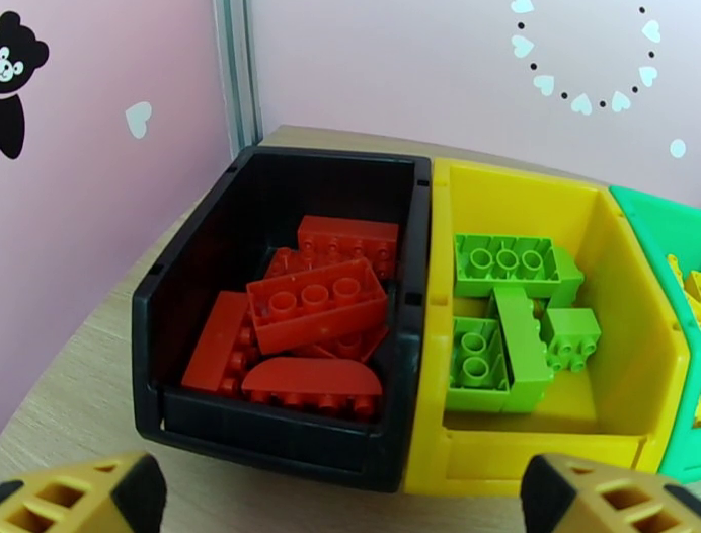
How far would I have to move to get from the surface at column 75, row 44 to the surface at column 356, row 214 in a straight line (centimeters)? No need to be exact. Close to 26 centimeters.
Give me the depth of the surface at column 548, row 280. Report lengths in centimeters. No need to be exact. Somewhere near 22 centimeters.
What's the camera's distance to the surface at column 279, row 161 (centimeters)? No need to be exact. Depth: 26 centimeters.
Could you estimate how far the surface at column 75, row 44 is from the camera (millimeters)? Roughly 240 millimeters from the viewpoint.
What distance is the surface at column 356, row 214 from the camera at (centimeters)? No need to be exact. Its depth is about 28 centimeters.
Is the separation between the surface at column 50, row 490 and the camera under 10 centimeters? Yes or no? yes
